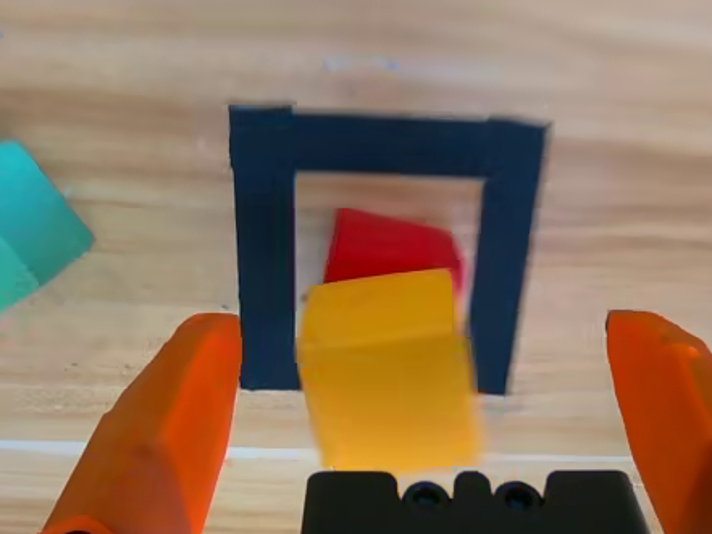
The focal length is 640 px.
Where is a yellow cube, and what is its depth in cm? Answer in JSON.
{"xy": [385, 358], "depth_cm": 14.5}
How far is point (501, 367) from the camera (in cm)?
24.0
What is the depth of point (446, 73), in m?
0.198
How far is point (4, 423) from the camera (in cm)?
24.0
